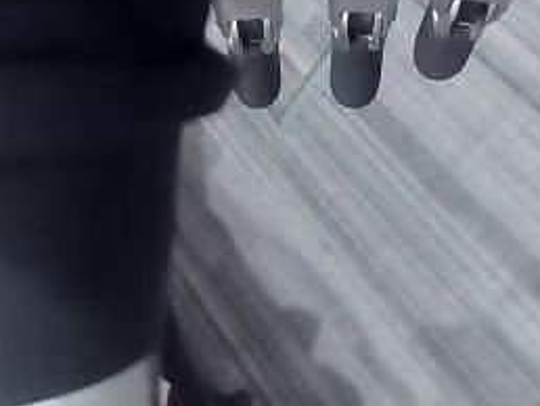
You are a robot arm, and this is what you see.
The nearer to the camera, of the point at (107, 227) and the point at (492, 166), is the point at (107, 227).
As far as I can tell, the point at (283, 183) is 77.4 cm from the camera.
The Euclidean distance from the point at (438, 224) to the point at (492, 166) measures 7.9 cm.
The Euclidean distance from the point at (107, 227) to the point at (283, 183) measures 71.9 cm.
Seen from the camera, the point at (438, 224) lies at a depth of 65.2 cm.
